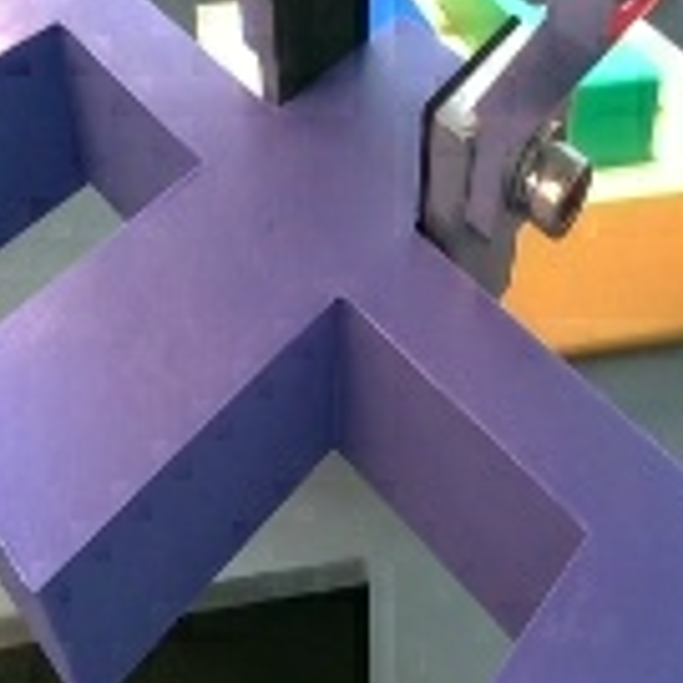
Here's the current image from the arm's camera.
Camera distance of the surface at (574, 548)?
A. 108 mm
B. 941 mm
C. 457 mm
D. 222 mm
A. 108 mm
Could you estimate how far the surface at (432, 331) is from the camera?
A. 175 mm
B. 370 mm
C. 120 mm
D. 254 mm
C. 120 mm
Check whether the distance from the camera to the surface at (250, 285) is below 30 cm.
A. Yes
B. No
A. Yes
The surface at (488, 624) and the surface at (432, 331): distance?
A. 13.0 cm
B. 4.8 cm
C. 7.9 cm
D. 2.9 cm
A. 13.0 cm
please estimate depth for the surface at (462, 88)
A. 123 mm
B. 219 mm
A. 123 mm
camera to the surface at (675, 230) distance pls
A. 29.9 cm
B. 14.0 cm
A. 29.9 cm
